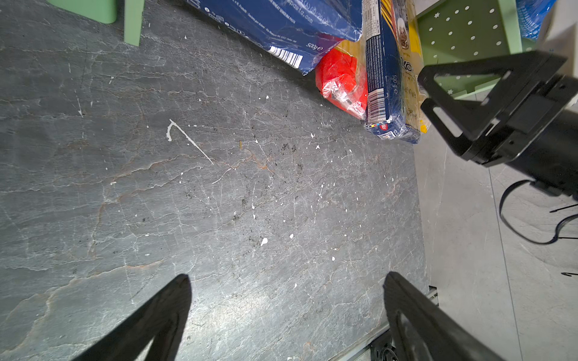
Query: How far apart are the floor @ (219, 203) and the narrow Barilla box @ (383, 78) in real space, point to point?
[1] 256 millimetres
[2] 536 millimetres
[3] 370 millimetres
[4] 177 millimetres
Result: [1] 256 millimetres
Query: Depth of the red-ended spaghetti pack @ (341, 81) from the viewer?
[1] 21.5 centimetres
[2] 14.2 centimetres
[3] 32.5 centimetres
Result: [1] 21.5 centimetres
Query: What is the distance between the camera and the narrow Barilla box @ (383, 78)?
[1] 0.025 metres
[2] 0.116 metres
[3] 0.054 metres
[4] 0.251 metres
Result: [4] 0.251 metres
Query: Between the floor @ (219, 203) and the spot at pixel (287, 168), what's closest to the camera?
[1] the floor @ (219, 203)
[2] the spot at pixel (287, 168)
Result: [1] the floor @ (219, 203)
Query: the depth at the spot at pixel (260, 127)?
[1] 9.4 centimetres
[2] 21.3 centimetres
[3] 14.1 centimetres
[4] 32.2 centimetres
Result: [4] 32.2 centimetres
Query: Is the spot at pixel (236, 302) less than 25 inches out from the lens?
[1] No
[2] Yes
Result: [2] Yes
